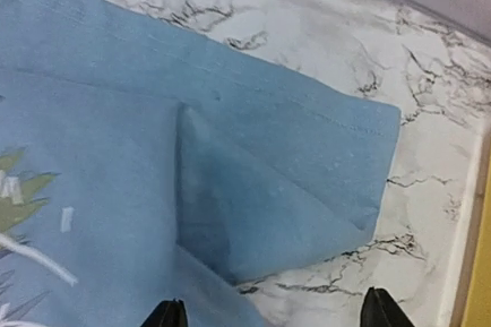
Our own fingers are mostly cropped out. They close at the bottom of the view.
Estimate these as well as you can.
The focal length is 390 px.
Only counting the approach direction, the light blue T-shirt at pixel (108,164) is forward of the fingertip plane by 9.7 cm.
